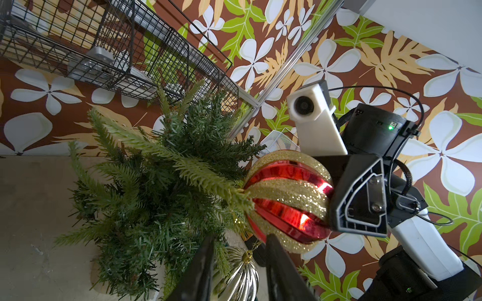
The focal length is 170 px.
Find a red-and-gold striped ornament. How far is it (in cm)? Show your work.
Pixel: (288, 185)
Endpoints: (252, 199), (328, 203)
Apparent size = √((328 - 252)² + (203 - 199)²) = 76 px
Physical size ≈ 5.0 cm
Depth = focal length · physical size / apparent size = 170 · 5.0 / 76 = 11.2 cm
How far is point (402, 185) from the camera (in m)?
0.224
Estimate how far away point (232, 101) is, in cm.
76.0
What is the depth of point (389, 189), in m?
0.223
